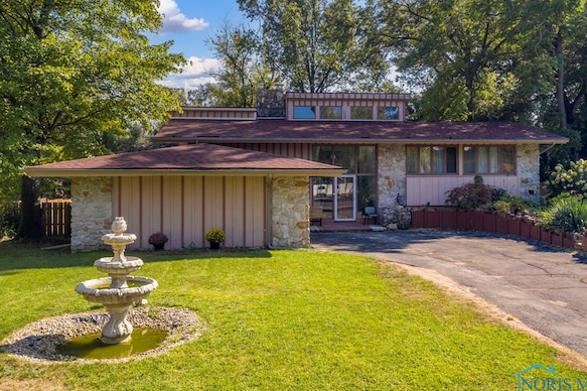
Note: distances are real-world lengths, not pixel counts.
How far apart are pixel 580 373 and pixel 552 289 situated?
3495 mm

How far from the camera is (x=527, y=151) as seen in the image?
17.3 meters

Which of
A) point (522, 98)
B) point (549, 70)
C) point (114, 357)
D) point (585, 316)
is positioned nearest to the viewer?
point (114, 357)

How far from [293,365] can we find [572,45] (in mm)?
24339

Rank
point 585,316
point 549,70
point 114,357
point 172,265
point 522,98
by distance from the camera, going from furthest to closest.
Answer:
point 522,98
point 549,70
point 172,265
point 585,316
point 114,357

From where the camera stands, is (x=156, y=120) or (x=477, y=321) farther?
(x=156, y=120)

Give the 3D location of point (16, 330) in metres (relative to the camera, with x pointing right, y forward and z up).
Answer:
(-3.58, 5.48, -1.74)

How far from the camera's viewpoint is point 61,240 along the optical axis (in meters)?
13.5

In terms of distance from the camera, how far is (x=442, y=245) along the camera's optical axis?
12.0m

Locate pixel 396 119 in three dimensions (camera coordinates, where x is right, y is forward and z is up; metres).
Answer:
(4.77, 19.39, 3.53)

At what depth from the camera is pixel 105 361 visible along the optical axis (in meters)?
4.57

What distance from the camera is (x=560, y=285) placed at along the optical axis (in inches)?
291

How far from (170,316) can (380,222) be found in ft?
39.4

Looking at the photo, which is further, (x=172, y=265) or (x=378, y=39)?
(x=378, y=39)

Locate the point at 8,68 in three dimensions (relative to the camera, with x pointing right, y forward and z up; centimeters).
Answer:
(-762, 1139, 341)

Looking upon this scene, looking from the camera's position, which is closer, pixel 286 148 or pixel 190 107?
pixel 286 148

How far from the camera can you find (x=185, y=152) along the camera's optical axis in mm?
12347

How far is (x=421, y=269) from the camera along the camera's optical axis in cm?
861

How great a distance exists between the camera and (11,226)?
1491cm

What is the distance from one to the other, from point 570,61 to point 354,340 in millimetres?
23879

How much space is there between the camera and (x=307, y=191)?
11.6 metres

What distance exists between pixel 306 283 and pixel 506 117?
2079cm

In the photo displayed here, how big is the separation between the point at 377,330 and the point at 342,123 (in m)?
14.1
